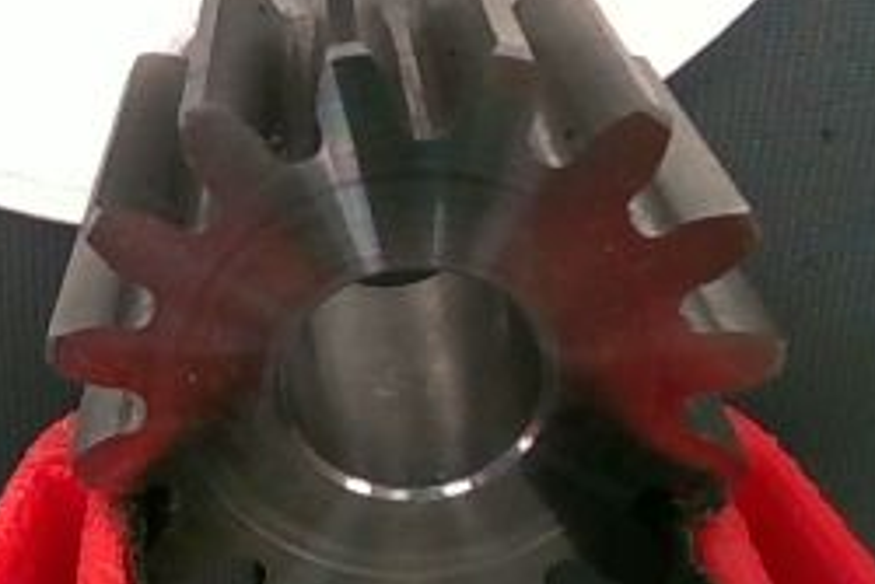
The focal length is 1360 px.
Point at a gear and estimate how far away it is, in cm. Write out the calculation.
Pixel: (393, 239)
Endpoints: (173, 491), (650, 70)
Size in pixels = sqrt((650 - 173)**2 + (491 - 70)**2) = 636 px
Actual size ~ 3.7 cm
Distance from the camera = focal length * actual size / size in pixels = 1360 * 3.7 / 636 = 7.9 cm
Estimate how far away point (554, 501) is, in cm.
8.1
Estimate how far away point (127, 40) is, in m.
0.13
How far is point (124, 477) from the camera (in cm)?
7.9
